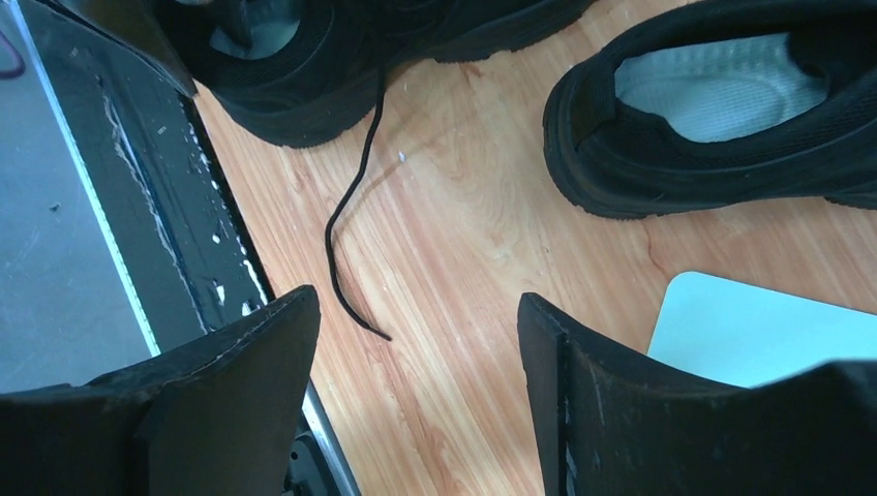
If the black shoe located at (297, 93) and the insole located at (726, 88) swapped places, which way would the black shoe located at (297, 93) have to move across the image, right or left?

right

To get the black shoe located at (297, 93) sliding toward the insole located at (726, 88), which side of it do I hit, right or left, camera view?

left

